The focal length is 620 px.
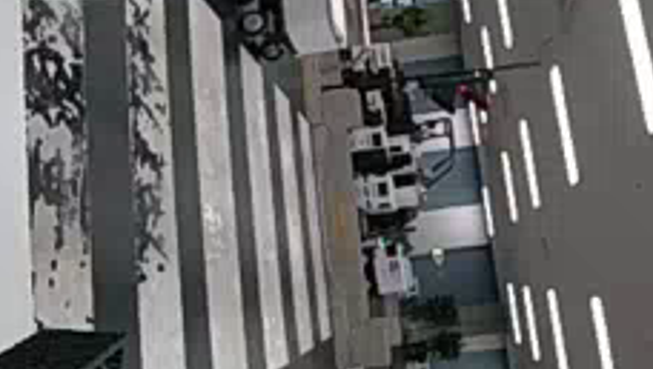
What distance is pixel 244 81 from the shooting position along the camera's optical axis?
4.333 meters

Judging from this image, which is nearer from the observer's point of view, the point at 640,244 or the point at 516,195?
the point at 640,244

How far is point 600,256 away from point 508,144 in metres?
4.565

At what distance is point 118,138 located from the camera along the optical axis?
244.2 cm

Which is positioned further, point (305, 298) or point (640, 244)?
point (305, 298)

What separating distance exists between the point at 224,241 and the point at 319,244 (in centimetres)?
292.2

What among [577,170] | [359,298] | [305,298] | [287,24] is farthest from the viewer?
[359,298]

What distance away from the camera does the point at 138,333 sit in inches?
95.22

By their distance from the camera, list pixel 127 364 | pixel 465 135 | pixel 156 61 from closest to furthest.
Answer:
pixel 127 364 < pixel 156 61 < pixel 465 135

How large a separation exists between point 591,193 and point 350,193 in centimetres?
291.9

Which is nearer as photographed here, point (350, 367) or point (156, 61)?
point (156, 61)

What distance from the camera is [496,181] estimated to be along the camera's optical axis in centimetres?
1205.9

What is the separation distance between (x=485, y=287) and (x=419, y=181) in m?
4.974

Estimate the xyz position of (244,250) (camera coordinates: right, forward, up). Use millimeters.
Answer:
(-494, 3855, -400)

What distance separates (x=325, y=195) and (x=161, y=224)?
4349 mm

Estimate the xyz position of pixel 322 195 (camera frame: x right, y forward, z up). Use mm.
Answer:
(-40, 6863, -120)

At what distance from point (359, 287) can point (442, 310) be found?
774.7 cm

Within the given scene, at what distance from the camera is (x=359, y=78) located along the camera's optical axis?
8343 millimetres

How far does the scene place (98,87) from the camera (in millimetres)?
2338

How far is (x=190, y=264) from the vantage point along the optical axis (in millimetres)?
2980

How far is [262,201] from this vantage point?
4.397 metres

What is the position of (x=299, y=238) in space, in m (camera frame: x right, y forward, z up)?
(-0.230, 5.462, -0.469)

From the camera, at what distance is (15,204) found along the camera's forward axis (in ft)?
2.006
